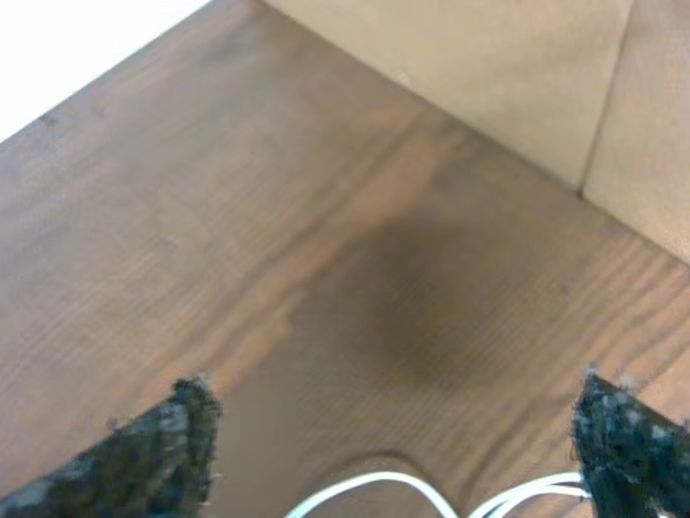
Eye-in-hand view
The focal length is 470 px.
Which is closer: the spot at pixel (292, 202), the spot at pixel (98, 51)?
the spot at pixel (292, 202)
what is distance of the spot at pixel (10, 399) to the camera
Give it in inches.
Around 12 inches.
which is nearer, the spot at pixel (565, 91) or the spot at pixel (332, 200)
It looks like the spot at pixel (565, 91) is nearer.
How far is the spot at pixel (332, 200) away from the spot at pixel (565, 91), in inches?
About 6 inches, straight-line.
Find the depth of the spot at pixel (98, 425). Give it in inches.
Depth: 11 inches.
